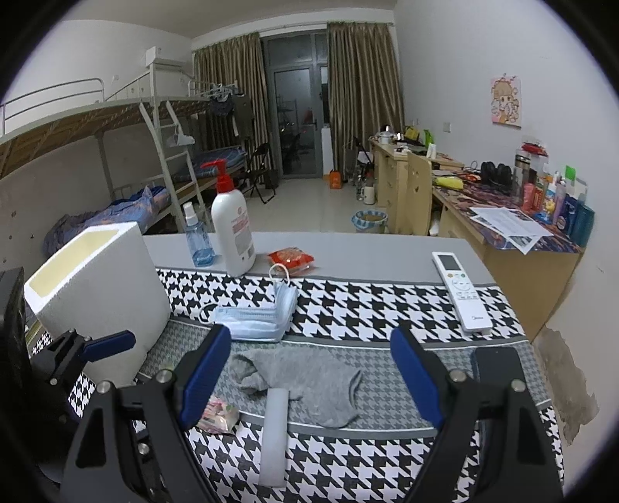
Operator: Say the depth of point (x=491, y=318). Answer in centimeters. Leave out the unit.
Robot: 28
Operator: hey which is further back, point (x=257, y=219) or point (x=283, y=391)
Robot: point (x=257, y=219)
Operator: Tell me whether point (x=408, y=405) is closer to the camera than point (x=247, y=87).
Robot: Yes.
